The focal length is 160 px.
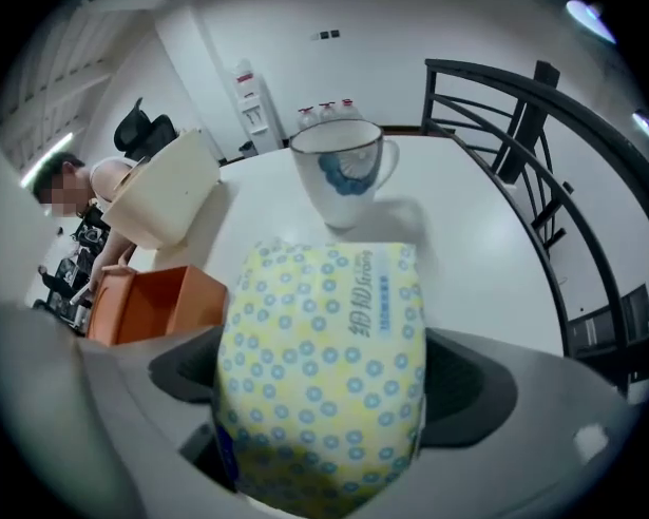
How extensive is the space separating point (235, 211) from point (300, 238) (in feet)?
0.458

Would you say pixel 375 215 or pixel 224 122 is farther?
pixel 224 122

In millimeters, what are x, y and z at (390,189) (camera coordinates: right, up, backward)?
(90, 95, -196)

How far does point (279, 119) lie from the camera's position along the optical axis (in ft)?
5.409

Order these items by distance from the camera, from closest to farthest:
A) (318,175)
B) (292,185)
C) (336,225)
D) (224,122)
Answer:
(318,175) → (336,225) → (292,185) → (224,122)

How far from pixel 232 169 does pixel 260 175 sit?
0.128m

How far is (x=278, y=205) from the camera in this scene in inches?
8.62

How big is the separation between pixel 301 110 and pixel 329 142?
7.165ft

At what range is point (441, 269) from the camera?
13.3 centimetres

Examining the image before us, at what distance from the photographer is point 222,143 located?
179.8 centimetres

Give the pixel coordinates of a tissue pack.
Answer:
(325, 358)

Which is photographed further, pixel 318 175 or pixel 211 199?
pixel 211 199

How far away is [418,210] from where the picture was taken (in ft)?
0.560

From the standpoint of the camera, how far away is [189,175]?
0.196m

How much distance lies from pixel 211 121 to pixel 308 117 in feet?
4.535

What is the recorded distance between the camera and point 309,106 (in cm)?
152.0

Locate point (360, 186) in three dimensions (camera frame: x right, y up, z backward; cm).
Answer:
(3.2, 6.5, -13.2)

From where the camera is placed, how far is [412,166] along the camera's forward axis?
0.216 meters
